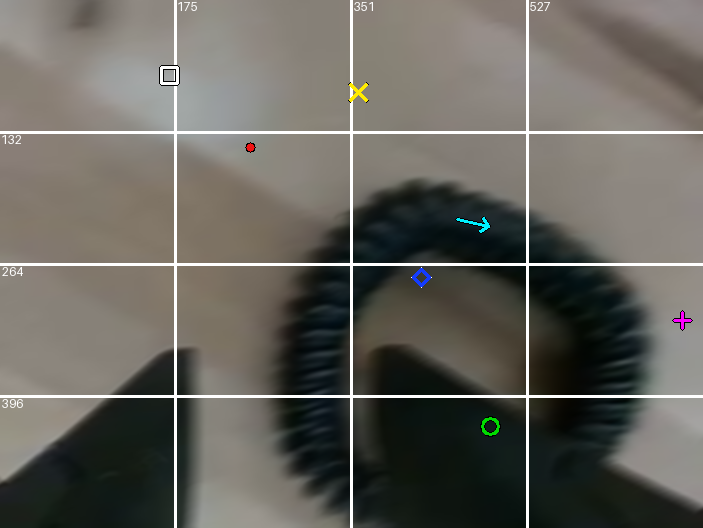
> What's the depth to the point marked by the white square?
~10.0 cm.
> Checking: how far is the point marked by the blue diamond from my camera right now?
~10.8 cm.
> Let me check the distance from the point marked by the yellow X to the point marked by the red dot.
~1.6 cm.
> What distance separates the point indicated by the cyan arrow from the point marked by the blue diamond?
~1.1 cm.
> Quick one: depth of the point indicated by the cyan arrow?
~10.3 cm.
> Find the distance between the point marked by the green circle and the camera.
~8.4 cm.
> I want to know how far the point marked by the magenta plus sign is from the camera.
~11.3 cm.
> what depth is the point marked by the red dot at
~10.3 cm.
